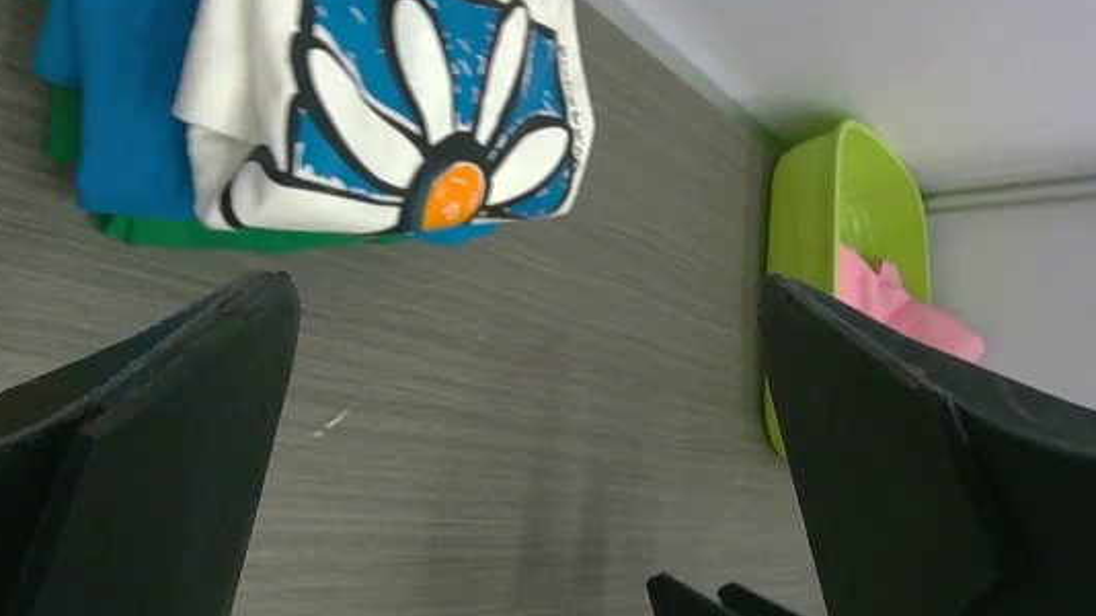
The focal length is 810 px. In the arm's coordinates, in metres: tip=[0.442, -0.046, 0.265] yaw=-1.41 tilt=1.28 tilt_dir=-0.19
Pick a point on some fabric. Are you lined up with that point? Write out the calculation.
Fabric: at (386, 81)
Going straight down, the gripper lands at: (42, 343)
Gap right in the picture ≈ 0.081 m
Gap up in the picture ≈ 0.105 m
Picture right, in the arm's axes = (cos(yaw), sin(yaw)) = (cos(-1.41), sin(-1.41)) = (0.160, -0.987)
Picture up, in the arm's axes = (-sin(yaw), cos(yaw)) = (0.987, 0.160)
Move = gap right × picture right + gap up × picture up = 0.081 × (0.160, -0.987) + 0.105 × (0.987, 0.160) = (0.117, -0.063) m
Target = tip + move = (0.442, -0.046) + (0.117, -0.063) = (0.559, -0.109) m
Length of the move = √(0.117² + (-0.063)²) = 0.133 m
Lined up (within 0.02 m)? 0.133 ≥ 0.02, so no
